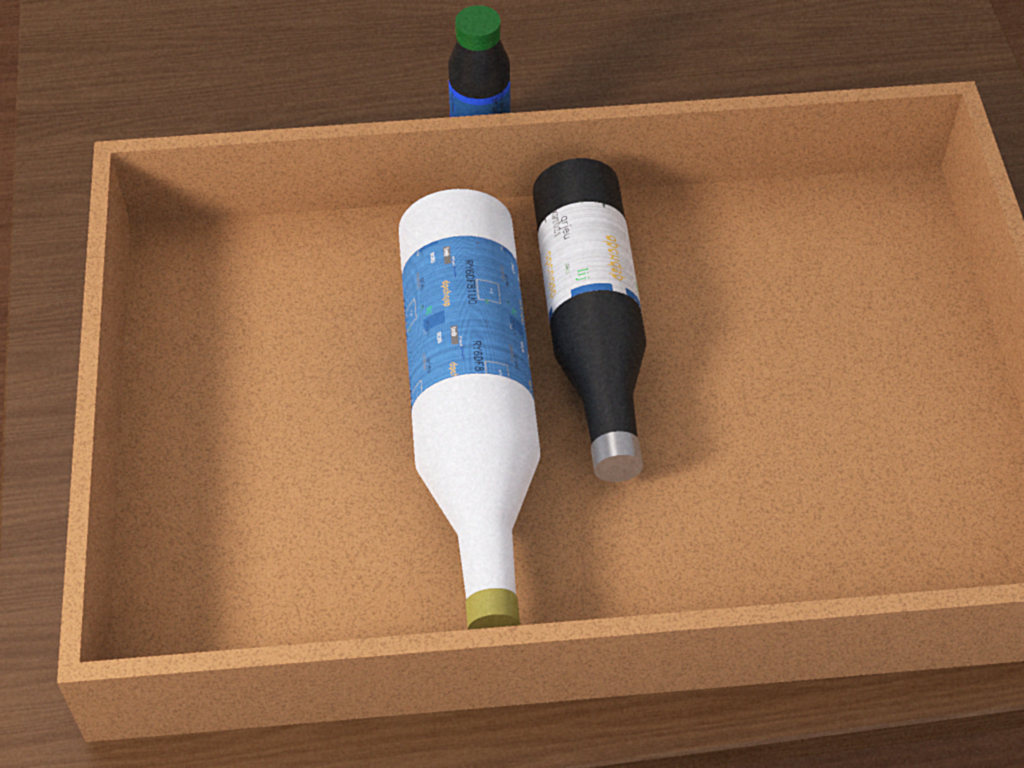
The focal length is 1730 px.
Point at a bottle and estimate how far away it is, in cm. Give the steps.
Position in the image: (470, 384)
Endpoints: (412, 413), (533, 404)
Apparent size = sqrt((533 - 412)^2 + (413 - 404)^2) = 121 px
Actual size ≈ 7.3 cm
Distance from the camera = focal length * actual size / apparent size = 1730 * 7.3 / 121 = 104.4 cm
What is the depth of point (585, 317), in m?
1.085
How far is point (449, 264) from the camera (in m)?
1.089
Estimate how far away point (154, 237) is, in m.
1.203
